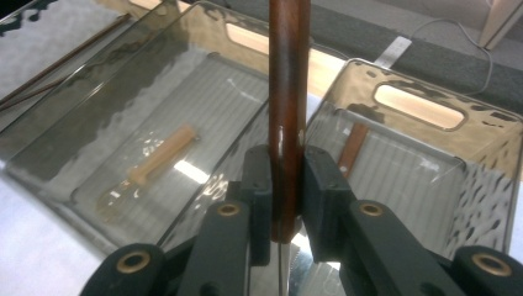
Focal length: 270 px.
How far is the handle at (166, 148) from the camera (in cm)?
27.3
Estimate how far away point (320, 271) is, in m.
0.23
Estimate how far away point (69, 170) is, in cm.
26.7
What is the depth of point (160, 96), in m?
0.34
